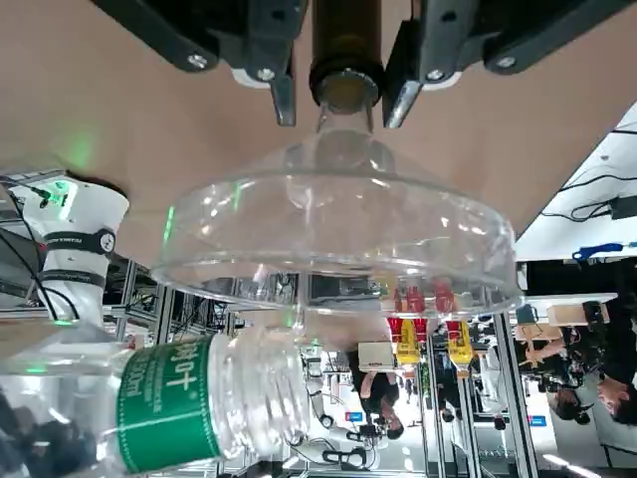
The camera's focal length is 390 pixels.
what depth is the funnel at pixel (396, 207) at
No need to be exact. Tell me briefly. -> Looks like 0.10 metres.
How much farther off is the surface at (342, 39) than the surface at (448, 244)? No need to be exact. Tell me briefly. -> 0.03 metres farther.
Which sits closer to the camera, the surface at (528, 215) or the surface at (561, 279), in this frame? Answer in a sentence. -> I'd say the surface at (528, 215).
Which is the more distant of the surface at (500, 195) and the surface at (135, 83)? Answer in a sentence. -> It would be the surface at (500, 195).
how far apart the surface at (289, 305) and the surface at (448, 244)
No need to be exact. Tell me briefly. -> About 0.13 metres.
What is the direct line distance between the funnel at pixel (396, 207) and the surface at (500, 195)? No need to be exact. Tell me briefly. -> 0.86 metres
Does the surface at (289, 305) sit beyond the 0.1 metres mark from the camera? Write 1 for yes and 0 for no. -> 1
